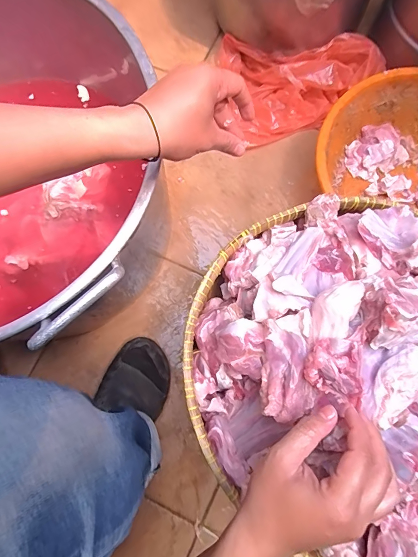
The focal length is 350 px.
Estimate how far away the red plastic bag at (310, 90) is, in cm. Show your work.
Edge pixels: (216, 62), (385, 62)
Real span ≈ 35.2 cm
Span in the image = 385 - 216 = 169 px
Distance = focal length * real span / span in the image = 350 * 35.2 / 169 = 72.9 cm
